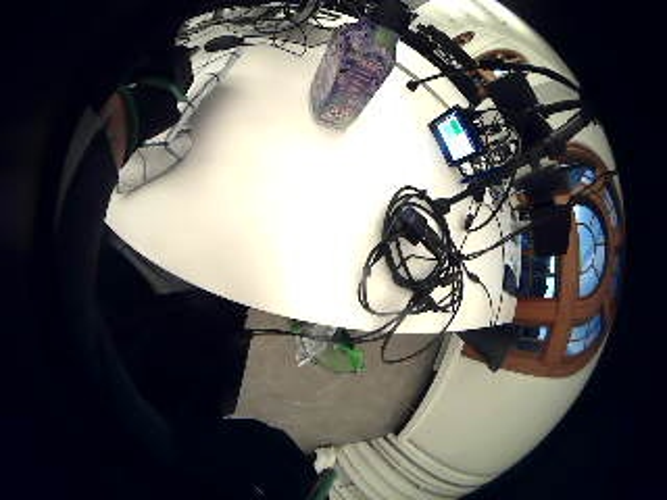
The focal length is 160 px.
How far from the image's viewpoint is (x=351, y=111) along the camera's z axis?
0.17 meters

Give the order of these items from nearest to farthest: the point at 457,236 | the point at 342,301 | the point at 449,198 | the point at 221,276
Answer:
1. the point at 221,276
2. the point at 342,301
3. the point at 449,198
4. the point at 457,236

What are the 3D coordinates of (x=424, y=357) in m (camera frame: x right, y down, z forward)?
(0.739, 1.007, 1.043)

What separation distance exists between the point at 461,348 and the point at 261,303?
1596 millimetres

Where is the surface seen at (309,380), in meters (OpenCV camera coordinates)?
(-0.205, 0.992, 0.866)

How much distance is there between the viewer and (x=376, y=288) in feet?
0.73

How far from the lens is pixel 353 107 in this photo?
6.24 inches

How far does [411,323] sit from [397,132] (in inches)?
14.71

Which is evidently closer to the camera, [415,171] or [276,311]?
[276,311]

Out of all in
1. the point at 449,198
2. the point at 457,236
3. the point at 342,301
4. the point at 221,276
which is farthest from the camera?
the point at 457,236

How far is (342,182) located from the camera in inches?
8.25

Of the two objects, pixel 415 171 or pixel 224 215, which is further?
pixel 415 171

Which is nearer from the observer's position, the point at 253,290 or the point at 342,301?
the point at 253,290

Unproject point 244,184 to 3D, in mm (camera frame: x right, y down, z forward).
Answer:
(-111, -67, 163)

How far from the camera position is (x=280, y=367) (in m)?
0.84

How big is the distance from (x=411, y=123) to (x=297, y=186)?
12.65 inches

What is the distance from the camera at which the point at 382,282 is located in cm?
22.8

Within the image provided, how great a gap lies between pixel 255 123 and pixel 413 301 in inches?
13.14

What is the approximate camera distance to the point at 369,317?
0.21 metres

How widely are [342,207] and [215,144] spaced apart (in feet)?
0.64

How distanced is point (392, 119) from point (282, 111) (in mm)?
223

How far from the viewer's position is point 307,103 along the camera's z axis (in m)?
0.20

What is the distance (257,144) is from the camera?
0.560 feet
